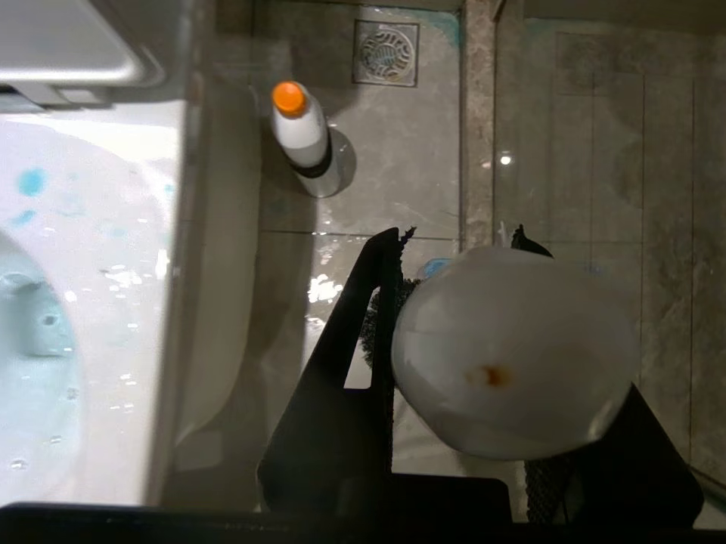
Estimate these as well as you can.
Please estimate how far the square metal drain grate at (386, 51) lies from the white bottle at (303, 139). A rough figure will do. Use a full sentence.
In the real scene, the square metal drain grate at (386, 51) and the white bottle at (303, 139) are separated by 0.33 m, point to point.
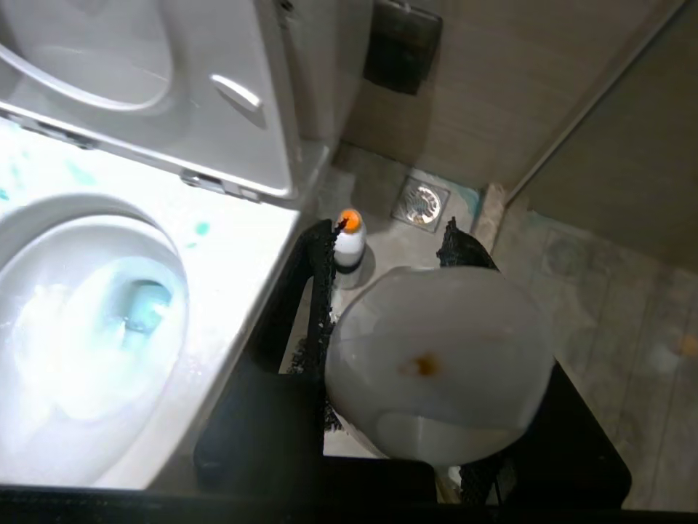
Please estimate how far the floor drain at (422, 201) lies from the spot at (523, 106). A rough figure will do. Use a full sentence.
In the real scene, the floor drain at (422, 201) and the spot at (523, 106) are separated by 0.32 m, point to point.
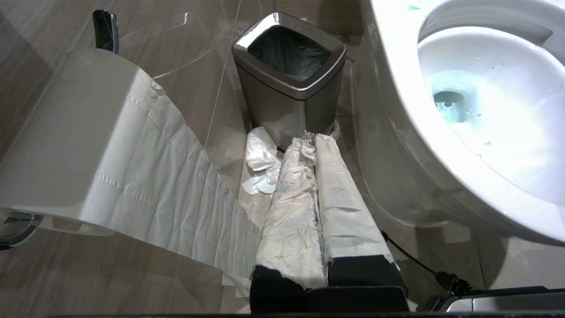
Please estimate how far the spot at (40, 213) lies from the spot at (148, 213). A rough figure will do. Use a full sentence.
In the real scene, the spot at (40, 213) and the spot at (148, 213) are separated by 0.06 m, point to point.
